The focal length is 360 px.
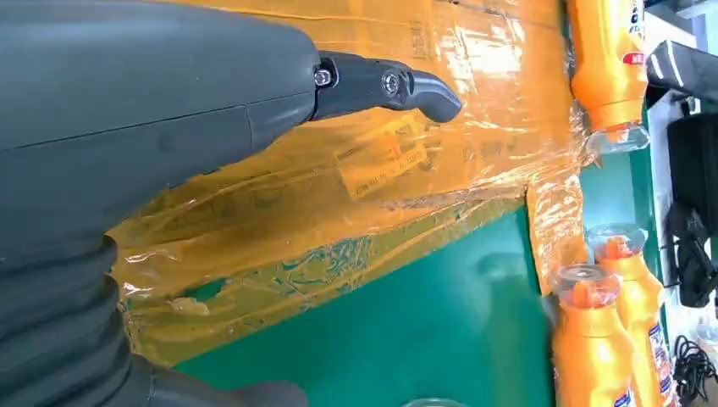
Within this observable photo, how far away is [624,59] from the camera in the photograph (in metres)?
0.37

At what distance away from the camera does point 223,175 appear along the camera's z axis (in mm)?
167

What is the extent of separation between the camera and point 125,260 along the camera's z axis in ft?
0.47

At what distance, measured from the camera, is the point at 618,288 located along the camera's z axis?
0.33 metres

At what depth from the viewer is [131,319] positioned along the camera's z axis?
0.15 meters

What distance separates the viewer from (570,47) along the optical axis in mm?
411

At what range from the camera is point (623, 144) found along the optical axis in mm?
396
